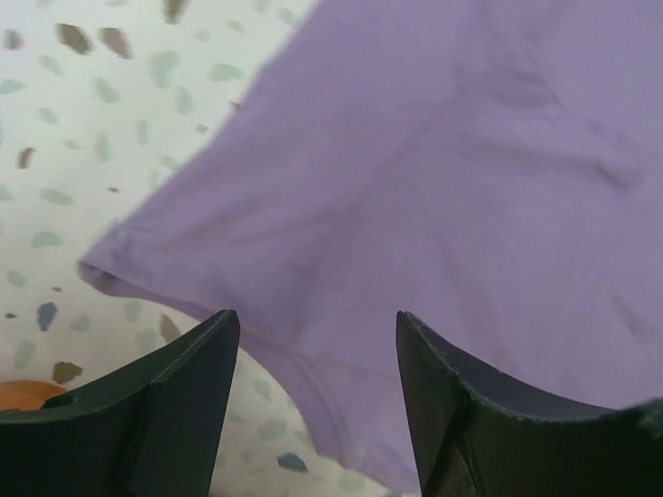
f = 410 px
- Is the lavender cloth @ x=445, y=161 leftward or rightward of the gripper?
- Right.
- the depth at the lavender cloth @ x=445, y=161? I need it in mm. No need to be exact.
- 245 mm.
